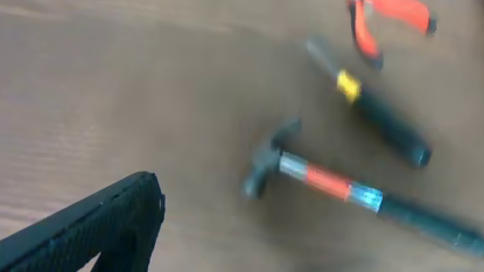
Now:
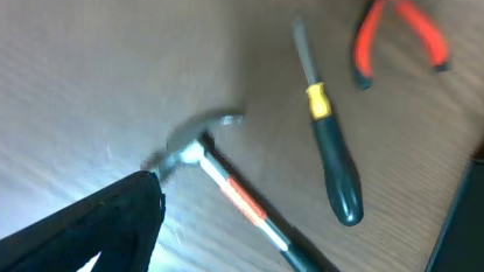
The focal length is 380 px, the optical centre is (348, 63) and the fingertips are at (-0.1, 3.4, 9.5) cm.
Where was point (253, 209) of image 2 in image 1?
[337, 183]
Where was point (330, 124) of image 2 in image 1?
[366, 99]
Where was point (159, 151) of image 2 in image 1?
[245, 170]
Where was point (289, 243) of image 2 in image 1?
[381, 199]
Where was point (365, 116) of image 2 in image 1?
[393, 86]
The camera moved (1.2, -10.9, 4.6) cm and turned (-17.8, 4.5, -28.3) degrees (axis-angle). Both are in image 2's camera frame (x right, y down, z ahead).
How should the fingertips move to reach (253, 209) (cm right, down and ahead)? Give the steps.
Match in image 1: (337, 183)
Lens distortion: small
With the camera's turn undone = (337, 183) rotated by (17.8, -4.5, 28.3) degrees = (283, 40)
Disparity in y = 40 − 209 = -169 px
Pixels from centre = 40 − 63 = -23 px
Depth = (focal length × move down − pixels from centre × move ahead) ÷ disparity = (380 × (-10.9) − (-23) × 4.6) ÷ (-169) = (-4142 − (-105.8)) ÷ (-169) = -4036.2 ÷ (-169) = 23.9 cm
Right of the camera = (x − centre x) × depth ÷ focal length = (253 − 348) × 23.9 ÷ 380 = -6.0 cm
Down from the camera = (y − centre y) × depth ÷ focal length = (209 − 63) × 23.9 ÷ 380 = 9.2 cm
Offset = (right, down, depth) − fingertips = (-6.0, 9.2, 23.9) − (-0.1, 3.4, 9.5) = (-5.9, 5.8, 14.4) cm
Would the fingertips close on that exact spot? no
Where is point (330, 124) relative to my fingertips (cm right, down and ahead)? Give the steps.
Match in image 1: (366, 99)
Lens distortion: small
With the camera's turn undone = (366, 99) rotated by (17.8, -4.5, 28.3) degrees = (347, -19)
Disparity in y = -19 − 124 = -143 px
Pixels from centre = -19 − 63 = -82 px
Depth = (focal length × move down − pixels from centre × move ahead) ÷ disparity = (380 × (-10.9) − (-82) × 4.6) ÷ (-143) = (-4142 − (-377.2)) ÷ (-143) = -3764.8 ÷ (-143) = 26.3 cm
Right of the camera = (x − centre x) × depth ÷ focal length = (330 − 348) × 26.3 ÷ 380 = -1.2 cm
Down from the camera = (y − centre y) × depth ÷ focal length = (124 − 63) × 26.3 ÷ 380 = 4.2 cm
Offset = (right, down, depth) − fingertips = (-1.2, 4.2, 26.3) − (-0.1, 3.4, 9.5) = (-1.1, 0.8, 16.8) cm
Would the fingertips close on that exact spot? no
